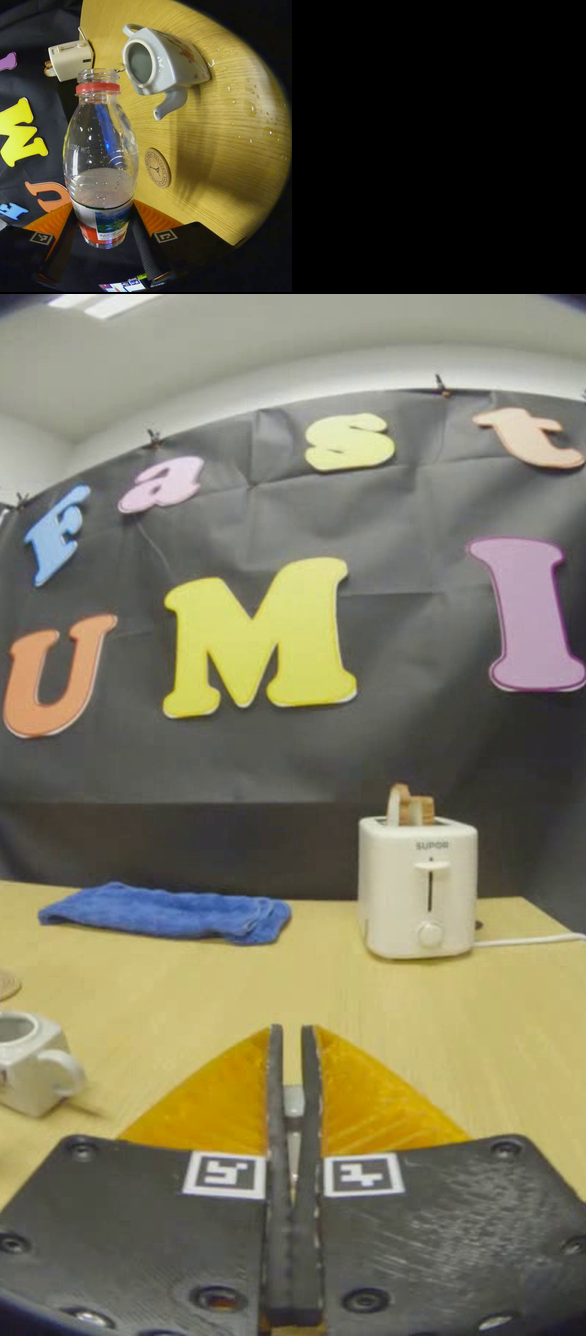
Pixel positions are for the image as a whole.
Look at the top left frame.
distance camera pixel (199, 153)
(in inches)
6.7 inches

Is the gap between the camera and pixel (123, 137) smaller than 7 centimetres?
No

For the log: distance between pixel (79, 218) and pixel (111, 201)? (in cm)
4.4 centimetres

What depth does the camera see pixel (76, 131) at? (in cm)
7.5 centimetres

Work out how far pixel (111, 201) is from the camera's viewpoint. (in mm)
85 millimetres

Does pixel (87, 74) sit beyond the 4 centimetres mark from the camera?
Yes

